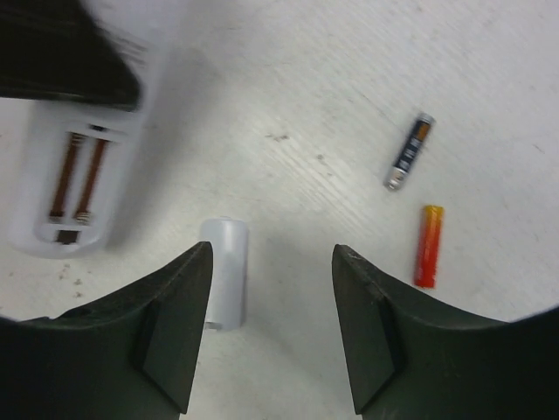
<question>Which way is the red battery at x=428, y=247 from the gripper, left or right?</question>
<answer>Right</answer>
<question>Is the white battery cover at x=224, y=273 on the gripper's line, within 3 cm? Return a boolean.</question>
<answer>False</answer>
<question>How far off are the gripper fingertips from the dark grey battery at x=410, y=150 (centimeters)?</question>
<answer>Roughly 9.3 cm</answer>
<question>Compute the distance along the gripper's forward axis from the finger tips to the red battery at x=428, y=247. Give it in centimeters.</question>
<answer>Roughly 1.7 cm</answer>
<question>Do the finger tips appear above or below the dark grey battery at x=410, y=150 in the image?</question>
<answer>Below</answer>
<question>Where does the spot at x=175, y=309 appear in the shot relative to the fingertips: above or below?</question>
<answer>Below</answer>
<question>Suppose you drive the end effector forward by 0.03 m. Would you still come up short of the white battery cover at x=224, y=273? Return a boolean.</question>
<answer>False</answer>
